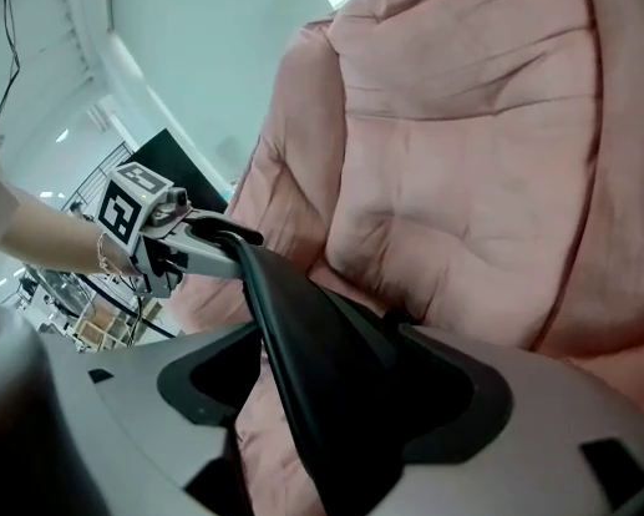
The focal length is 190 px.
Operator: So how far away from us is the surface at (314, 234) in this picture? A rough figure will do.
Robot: 36 centimetres
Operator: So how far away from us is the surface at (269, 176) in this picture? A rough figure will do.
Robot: 33 centimetres
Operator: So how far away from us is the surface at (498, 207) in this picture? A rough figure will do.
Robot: 14 centimetres
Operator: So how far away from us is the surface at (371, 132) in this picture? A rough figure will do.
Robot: 25 centimetres
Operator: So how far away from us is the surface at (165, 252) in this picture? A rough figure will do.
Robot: 18 centimetres
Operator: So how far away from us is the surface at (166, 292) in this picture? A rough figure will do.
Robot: 21 centimetres
